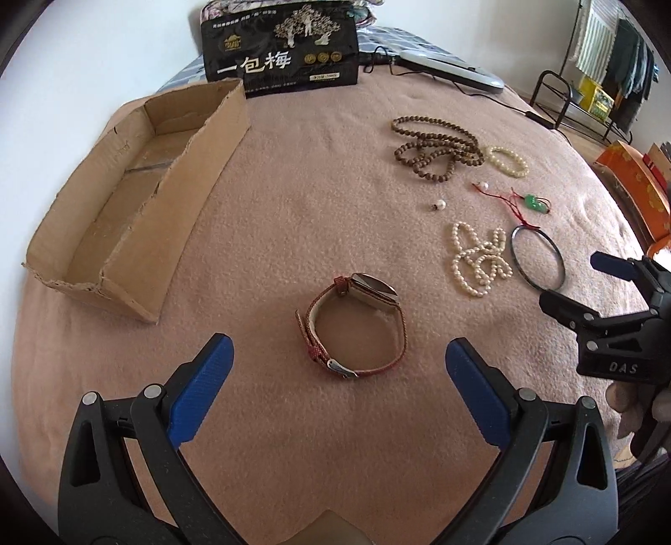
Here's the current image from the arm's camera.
1. What's the z-distance of the point at (225, 143) from the camera, in m?
0.210
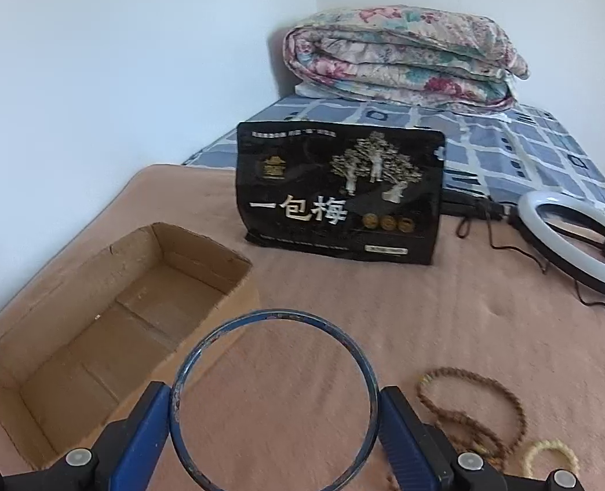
2. What's the z-distance of the point at (364, 87) from the camera, in m?
1.024
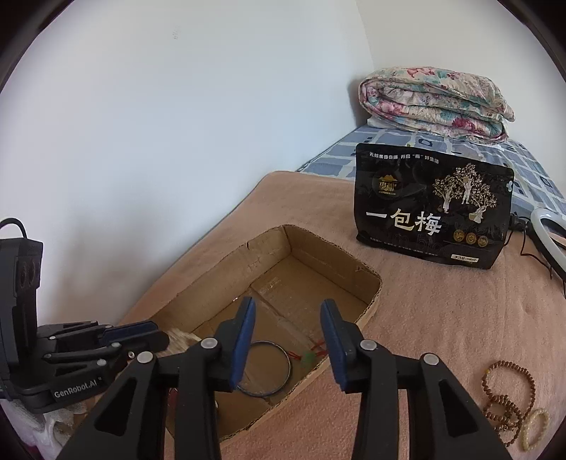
3. What's the z-distance of the point at (249, 269) from the camera, in m?
0.300
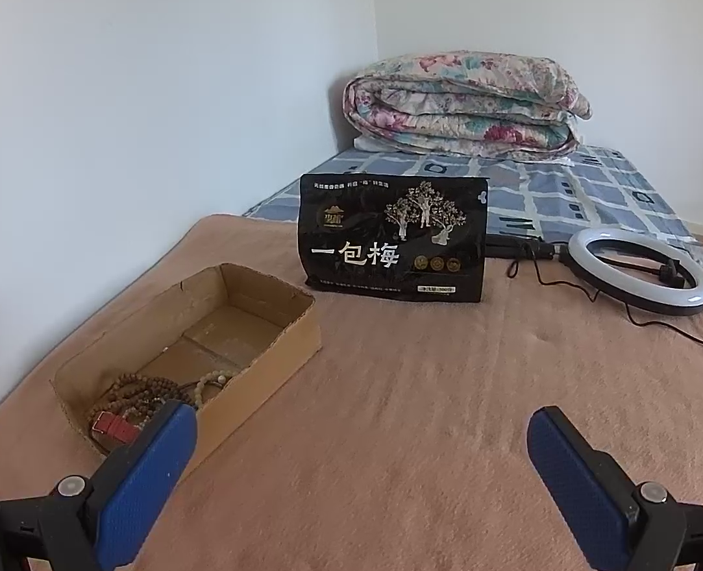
4. What's the z-distance of the point at (500, 141) from the camera, in m?
1.072
